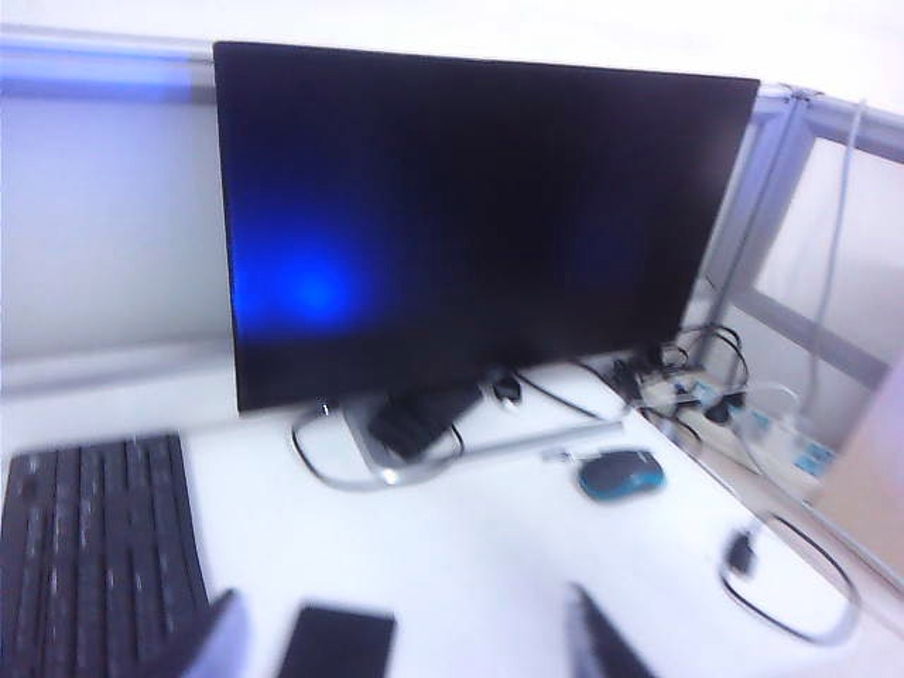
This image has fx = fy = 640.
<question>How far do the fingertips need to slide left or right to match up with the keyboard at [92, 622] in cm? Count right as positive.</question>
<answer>-4.3</answer>
